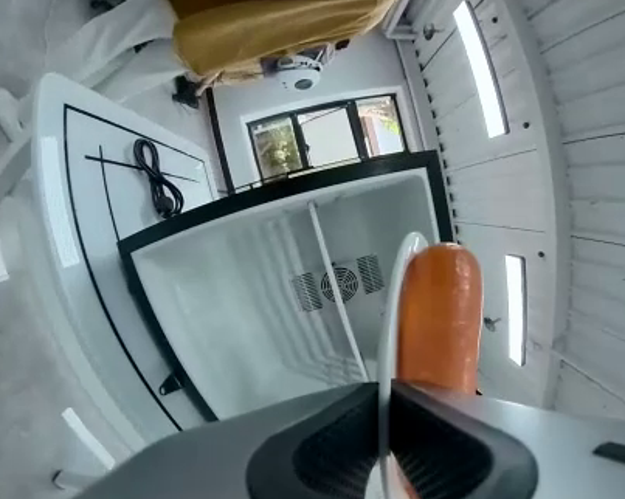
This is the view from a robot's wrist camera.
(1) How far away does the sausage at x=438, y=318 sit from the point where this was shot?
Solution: 9.6 cm.
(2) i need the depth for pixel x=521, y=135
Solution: 137.9 cm.
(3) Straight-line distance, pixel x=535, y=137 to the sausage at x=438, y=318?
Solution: 195.7 cm.
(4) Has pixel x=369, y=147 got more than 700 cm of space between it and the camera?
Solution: Nope.
